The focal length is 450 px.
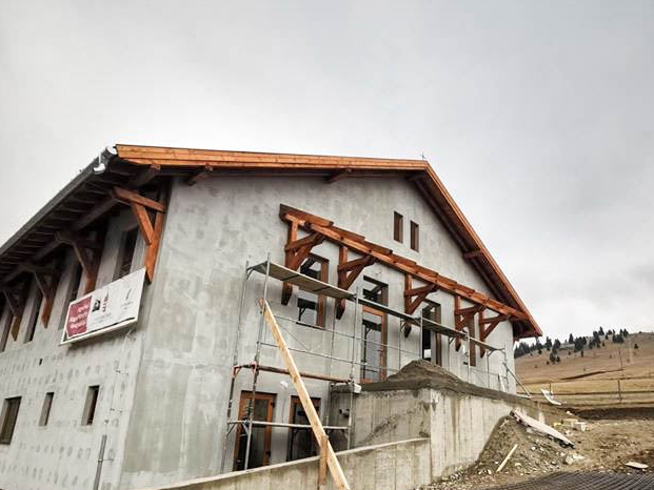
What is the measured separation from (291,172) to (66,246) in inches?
271

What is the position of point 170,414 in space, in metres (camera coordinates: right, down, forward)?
(-3.13, 3.50, 9.45)

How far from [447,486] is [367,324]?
6.34 m

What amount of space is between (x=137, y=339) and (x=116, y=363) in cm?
81

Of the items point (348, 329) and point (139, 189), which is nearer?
point (139, 189)

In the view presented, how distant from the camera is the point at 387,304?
50.2 feet

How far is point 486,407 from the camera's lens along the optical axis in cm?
1155

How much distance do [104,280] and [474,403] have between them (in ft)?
32.5

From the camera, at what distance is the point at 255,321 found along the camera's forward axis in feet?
37.4

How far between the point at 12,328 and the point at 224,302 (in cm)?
1064

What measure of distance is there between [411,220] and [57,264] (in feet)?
38.9

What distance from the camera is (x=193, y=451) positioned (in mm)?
9501

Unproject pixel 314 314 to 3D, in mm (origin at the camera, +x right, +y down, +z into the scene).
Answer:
(-301, 2064, 13063)

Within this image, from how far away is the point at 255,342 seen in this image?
11.2 metres

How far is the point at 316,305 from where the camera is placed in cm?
1309

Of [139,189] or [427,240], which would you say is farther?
[427,240]

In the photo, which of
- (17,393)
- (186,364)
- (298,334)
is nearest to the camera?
(186,364)

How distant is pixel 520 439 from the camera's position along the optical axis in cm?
1128

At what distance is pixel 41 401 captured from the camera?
1262cm

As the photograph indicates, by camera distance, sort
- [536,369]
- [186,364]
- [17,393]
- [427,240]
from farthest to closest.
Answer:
[536,369], [427,240], [17,393], [186,364]

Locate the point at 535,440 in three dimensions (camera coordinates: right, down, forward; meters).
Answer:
(5.79, 5.44, 11.45)

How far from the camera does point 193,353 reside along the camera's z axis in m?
10.1

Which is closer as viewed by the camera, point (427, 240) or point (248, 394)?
point (248, 394)
